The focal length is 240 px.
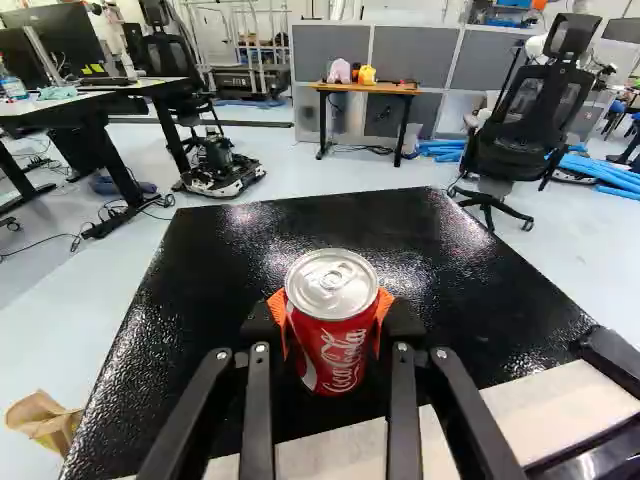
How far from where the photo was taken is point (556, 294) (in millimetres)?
263

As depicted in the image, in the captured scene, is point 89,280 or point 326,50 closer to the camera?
point 89,280

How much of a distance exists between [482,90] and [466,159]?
4.885ft

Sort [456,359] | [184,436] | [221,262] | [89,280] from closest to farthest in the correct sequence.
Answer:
[184,436] < [456,359] < [221,262] < [89,280]

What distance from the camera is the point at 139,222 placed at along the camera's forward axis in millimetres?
1721

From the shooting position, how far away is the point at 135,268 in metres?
1.373

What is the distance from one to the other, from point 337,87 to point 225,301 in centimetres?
247.9

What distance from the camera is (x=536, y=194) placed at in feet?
7.089

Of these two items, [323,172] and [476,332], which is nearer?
[476,332]

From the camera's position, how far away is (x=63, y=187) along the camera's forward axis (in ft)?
7.022

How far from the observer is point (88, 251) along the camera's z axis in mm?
1479

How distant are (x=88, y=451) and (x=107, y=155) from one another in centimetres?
193.5

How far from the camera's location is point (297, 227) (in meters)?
0.360

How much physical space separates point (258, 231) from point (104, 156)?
179.8 centimetres

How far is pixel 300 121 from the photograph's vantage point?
298.9cm

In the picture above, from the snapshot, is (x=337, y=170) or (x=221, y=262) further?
(x=337, y=170)

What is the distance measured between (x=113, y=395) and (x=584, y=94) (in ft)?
6.522

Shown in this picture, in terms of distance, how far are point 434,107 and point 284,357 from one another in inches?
127.33

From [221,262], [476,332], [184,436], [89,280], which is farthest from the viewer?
[89,280]

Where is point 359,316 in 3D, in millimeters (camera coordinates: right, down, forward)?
(16, 35, 127)

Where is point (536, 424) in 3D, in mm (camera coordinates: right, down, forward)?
(152, 128, 170)

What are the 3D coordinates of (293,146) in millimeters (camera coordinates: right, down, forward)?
(-451, -1311, 3012)

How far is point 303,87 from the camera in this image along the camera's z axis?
2744mm
